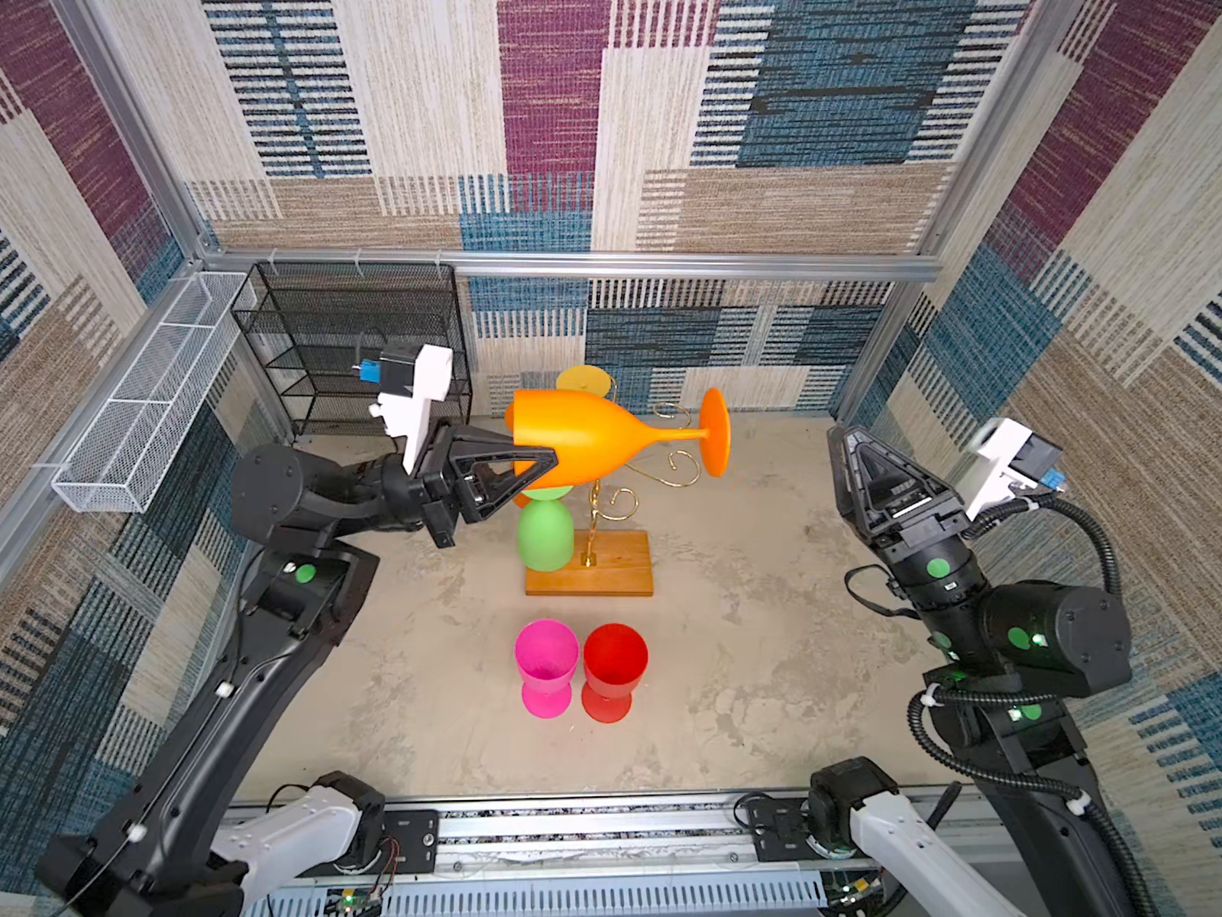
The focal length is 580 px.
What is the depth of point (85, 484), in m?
0.679
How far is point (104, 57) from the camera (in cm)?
72.6
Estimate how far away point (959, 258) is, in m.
0.918
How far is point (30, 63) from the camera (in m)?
0.649
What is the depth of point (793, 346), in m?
1.153
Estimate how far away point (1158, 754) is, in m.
0.638
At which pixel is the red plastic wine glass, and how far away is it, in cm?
(615, 655), 78.0 cm
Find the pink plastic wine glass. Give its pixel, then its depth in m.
(547, 651), 0.816 m
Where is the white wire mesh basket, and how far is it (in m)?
(118, 464), 0.713 m
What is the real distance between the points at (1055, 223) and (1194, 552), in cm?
43.0
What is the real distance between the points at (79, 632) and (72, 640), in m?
0.013
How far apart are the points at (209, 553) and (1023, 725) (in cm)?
107.9
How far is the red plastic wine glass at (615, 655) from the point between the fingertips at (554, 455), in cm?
42.7
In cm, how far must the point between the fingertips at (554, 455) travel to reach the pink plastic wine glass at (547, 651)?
45.1
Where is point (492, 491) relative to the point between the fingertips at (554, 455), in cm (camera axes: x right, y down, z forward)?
-5.0, 2.9, 1.6
